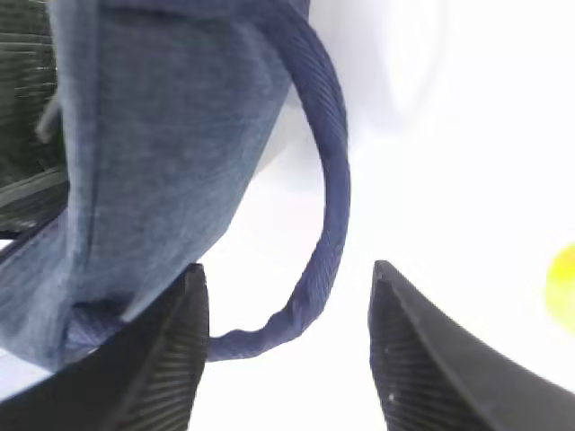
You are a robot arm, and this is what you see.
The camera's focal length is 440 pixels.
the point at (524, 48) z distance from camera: 219 mm.
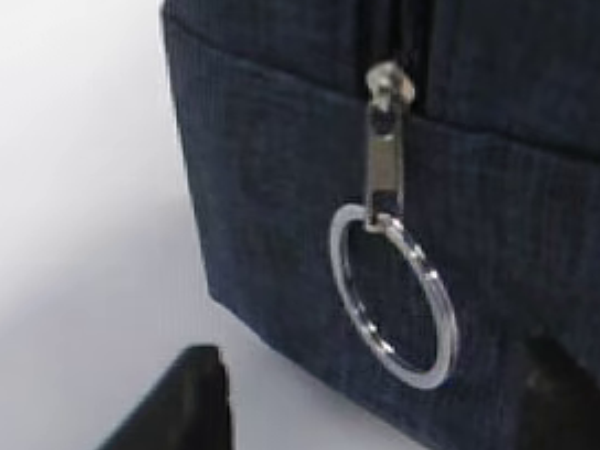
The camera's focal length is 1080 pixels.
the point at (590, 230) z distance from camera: 144 mm.
